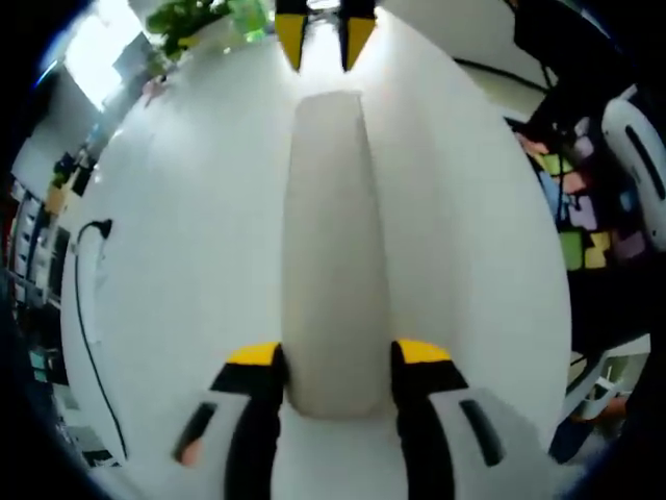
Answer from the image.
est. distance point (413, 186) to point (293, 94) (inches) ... 7.5
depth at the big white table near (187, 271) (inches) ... 6.1
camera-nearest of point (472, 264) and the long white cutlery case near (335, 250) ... long white cutlery case near (335, 250)
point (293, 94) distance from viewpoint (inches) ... 8.5
